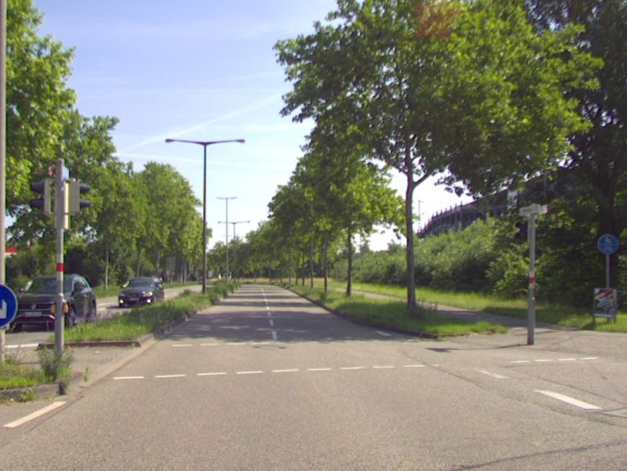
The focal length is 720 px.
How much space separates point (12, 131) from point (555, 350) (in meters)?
19.7

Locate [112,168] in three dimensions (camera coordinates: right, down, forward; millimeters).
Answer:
(-12539, -4047, 43688)

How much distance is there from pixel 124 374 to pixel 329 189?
107 ft

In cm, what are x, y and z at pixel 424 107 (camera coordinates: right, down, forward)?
(318, -366, 2205)

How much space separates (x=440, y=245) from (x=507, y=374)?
66.9 m

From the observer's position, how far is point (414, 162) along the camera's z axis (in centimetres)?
2687

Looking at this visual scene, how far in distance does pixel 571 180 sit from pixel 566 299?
9073 millimetres

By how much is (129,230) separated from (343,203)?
2455cm

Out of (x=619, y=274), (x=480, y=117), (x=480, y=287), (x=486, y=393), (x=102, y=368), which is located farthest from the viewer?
(x=480, y=287)

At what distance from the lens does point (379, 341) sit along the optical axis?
1963cm

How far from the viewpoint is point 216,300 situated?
42.2m

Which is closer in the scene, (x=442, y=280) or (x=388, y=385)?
(x=388, y=385)

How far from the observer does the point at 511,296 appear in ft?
146

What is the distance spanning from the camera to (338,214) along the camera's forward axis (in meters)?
42.6

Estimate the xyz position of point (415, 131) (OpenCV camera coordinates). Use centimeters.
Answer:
(326, -331, 2457)

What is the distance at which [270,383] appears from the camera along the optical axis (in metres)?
10.8

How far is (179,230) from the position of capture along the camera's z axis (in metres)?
73.0

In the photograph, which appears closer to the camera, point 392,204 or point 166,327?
point 166,327

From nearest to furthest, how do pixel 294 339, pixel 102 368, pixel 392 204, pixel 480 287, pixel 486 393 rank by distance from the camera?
pixel 486 393
pixel 102 368
pixel 294 339
pixel 392 204
pixel 480 287

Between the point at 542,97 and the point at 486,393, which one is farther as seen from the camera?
the point at 542,97

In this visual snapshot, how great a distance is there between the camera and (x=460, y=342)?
20.0m

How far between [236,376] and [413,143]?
55.4ft

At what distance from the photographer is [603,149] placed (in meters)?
30.0
